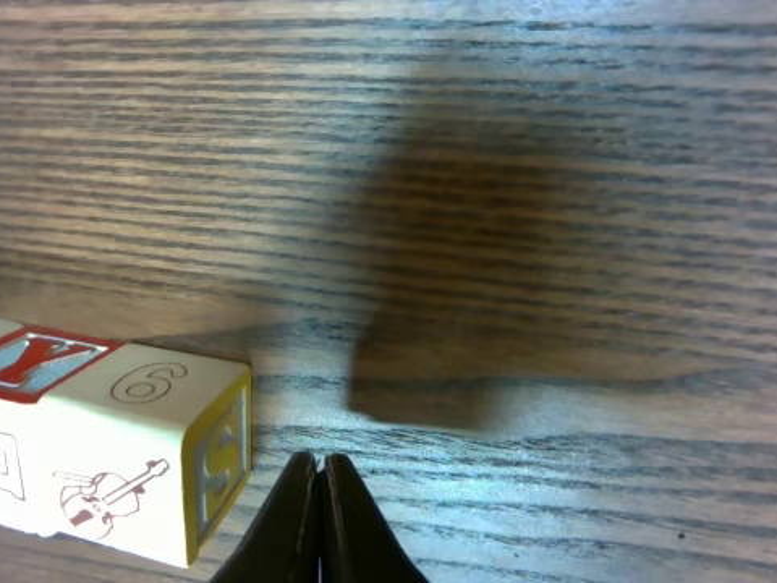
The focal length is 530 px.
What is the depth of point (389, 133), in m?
0.095
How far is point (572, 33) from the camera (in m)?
0.083
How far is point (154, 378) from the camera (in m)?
0.109
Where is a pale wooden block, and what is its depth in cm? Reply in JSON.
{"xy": [148, 452], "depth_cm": 9.3}
